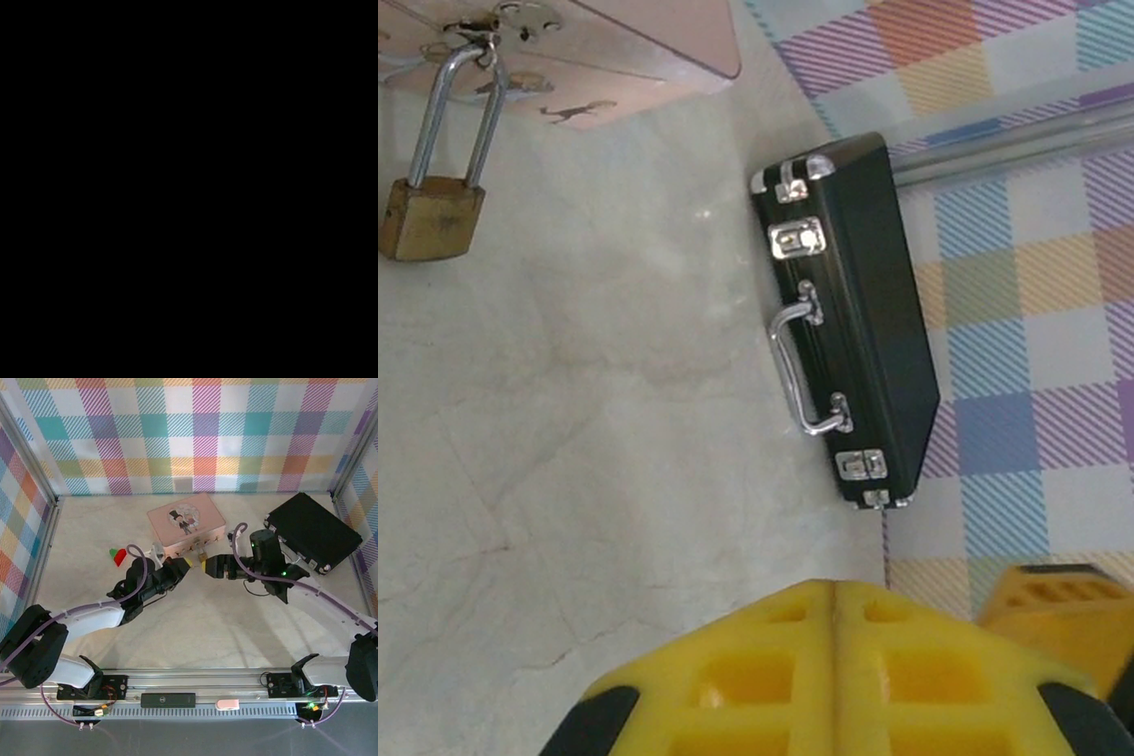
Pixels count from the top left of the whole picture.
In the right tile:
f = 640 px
- the black case @ (846,309) offset left or right: right 0.014 m
- the pink box @ (628,23) offset from fingertips: left 0.067 m; up 0.085 m; forward 0.173 m
- the padlock @ (430,220) left-right offset: left 0.130 m
